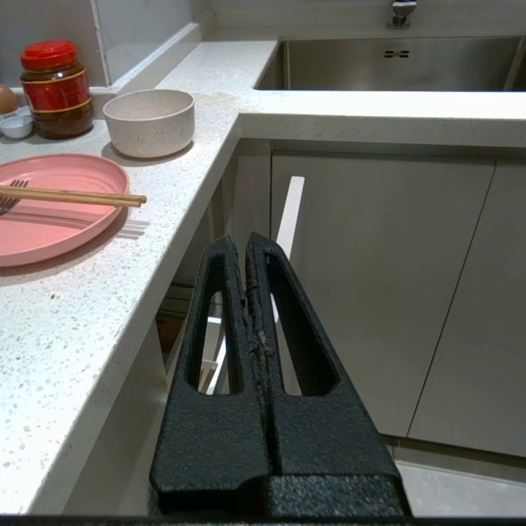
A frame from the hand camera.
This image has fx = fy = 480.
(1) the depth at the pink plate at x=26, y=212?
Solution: 0.494 meters.
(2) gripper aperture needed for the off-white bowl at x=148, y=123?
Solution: 0.107 meters.
